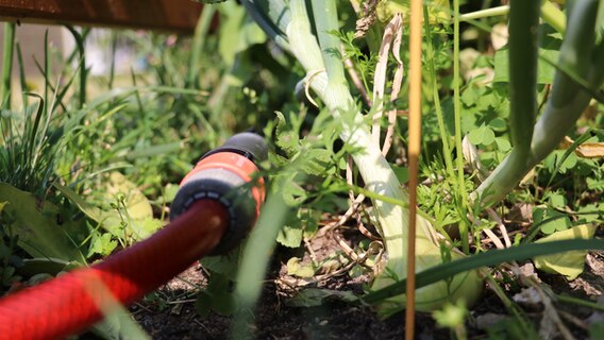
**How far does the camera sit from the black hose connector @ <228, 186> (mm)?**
The depth is 439 mm.

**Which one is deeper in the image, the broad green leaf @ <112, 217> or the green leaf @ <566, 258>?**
I think the broad green leaf.

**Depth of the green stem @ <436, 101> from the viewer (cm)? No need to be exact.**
Roughly 48 cm.

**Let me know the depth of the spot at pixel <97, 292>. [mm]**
It's roughly 394 mm from the lens.

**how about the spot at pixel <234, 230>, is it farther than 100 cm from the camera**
no

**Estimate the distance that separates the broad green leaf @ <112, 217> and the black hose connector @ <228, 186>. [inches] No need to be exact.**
The distance is about 6 in.

